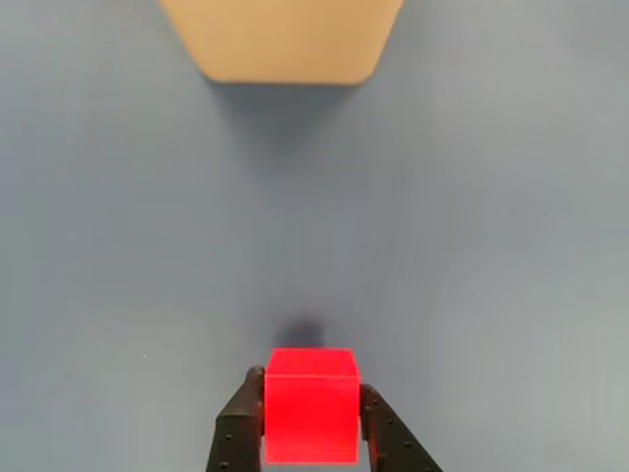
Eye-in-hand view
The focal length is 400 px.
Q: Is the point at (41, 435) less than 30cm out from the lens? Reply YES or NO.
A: YES
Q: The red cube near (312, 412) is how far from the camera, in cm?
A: About 12.8cm.
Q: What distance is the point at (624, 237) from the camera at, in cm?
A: Looks like 18.2cm.
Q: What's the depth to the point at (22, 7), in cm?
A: The camera is 18.5cm from the point at (22, 7).
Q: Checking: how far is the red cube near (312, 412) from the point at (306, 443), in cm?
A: approx 1.2cm
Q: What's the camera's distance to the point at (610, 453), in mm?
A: Estimated at 174mm.
